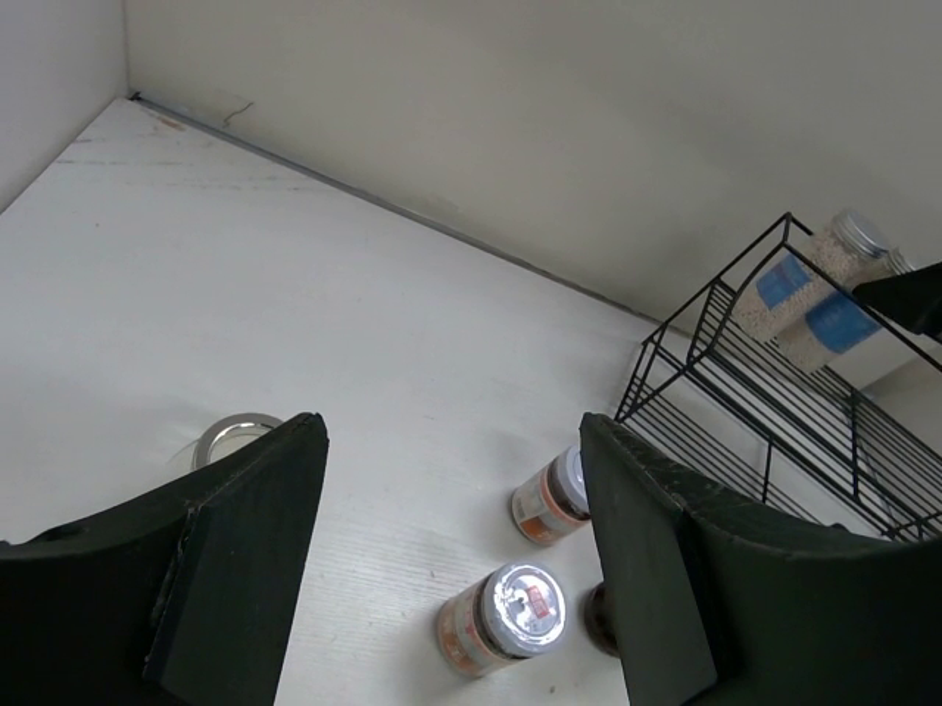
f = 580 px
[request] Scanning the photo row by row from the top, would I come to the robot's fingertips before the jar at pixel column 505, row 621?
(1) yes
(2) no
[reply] 1
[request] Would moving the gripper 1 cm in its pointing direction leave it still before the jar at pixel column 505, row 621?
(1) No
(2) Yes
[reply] 2
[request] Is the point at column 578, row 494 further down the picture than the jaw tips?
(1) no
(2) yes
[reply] 2
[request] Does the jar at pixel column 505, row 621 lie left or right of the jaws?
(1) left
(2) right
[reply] 2
